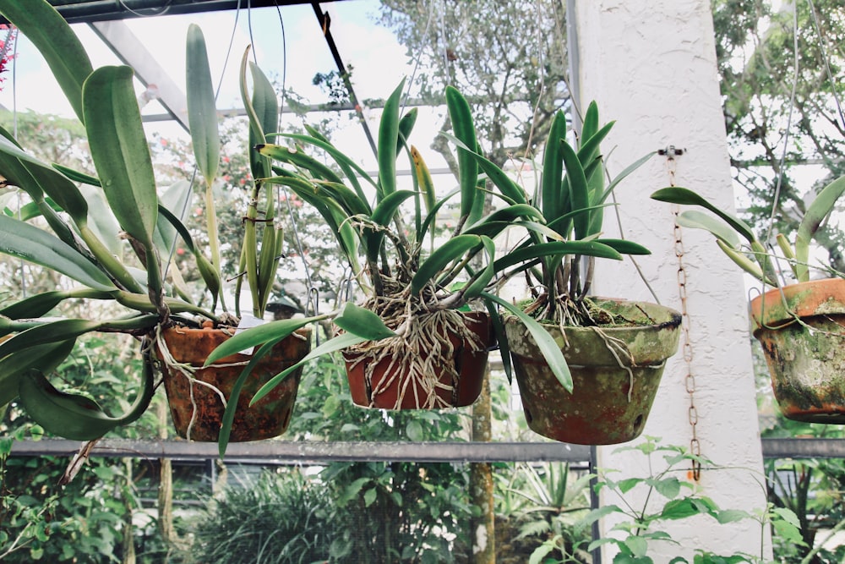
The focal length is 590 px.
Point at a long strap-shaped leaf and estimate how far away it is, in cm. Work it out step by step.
Pixel: (122, 157)
Endpoints: (100, 68), (156, 299)
Size in pixels = √((156 − 100)² + (299 − 68)²) = 238 px
True size ≈ 19.8 cm
Distance from the camera = focal length × true size ÷ size in pixels = 590 × 19.8 ÷ 238 = 49.1 cm
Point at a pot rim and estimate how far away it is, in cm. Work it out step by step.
Pixel: (619, 328)
Endpoints: (506, 321), (682, 316)
Size in pixels = √((682 − 506)² + (321 − 316)²) = 176 px
True size ≈ 16.4 cm
Distance from the camera = focal length × true size ÷ size in pixels = 590 × 16.4 ÷ 176 = 55.0 cm
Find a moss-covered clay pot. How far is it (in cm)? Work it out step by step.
Pixel: (596, 375)
Endpoints: (526, 412), (679, 332)
Size in pixels = √((679 − 526)² + (412 − 332)²) = 173 px
True size ≈ 16.1 cm
Distance from the camera = focal length × true size ÷ size in pixels = 590 × 16.1 ÷ 173 = 54.9 cm
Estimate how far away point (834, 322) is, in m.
0.575
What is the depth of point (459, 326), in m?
0.588
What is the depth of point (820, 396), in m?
0.570
